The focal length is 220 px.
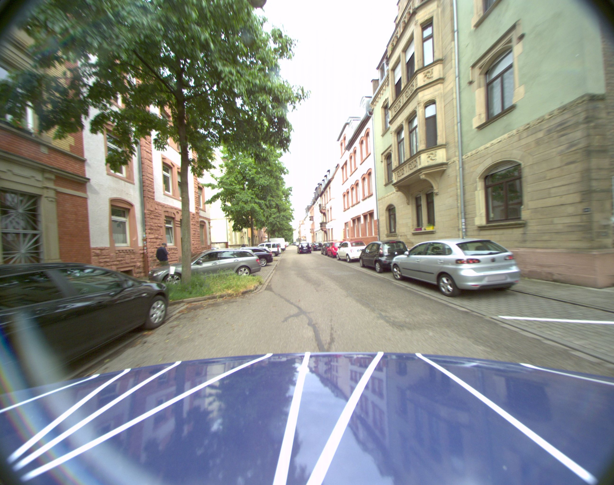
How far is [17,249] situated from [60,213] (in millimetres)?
1726

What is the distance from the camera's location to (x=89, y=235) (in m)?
8.56

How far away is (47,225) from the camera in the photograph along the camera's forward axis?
701 cm

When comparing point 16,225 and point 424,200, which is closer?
point 16,225

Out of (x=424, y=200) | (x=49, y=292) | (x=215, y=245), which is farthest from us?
(x=215, y=245)

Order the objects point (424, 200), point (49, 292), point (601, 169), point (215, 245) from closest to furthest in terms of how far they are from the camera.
point (49, 292) < point (601, 169) < point (424, 200) < point (215, 245)

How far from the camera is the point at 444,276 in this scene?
5.40 m

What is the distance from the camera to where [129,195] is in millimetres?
10786

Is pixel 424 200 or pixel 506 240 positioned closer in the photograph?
pixel 506 240

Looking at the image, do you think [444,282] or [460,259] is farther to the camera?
[444,282]

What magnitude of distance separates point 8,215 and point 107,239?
3.25 m

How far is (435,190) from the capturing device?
32.7 feet

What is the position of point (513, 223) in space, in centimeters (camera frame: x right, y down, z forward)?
(676, -71, 709)

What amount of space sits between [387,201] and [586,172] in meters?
10.5

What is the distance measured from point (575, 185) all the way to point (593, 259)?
1.84 m

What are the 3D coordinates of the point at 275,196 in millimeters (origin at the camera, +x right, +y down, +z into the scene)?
(-3274, -4753, 21266)

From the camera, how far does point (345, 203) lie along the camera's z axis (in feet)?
90.6

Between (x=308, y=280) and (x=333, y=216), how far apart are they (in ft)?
86.0

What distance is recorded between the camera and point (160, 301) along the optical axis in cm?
456

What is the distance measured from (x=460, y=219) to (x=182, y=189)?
10.4 m

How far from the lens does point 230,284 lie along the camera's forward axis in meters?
7.66

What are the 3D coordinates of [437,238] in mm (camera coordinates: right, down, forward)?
(6087, -318, 10122)

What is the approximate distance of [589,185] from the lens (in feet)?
16.7
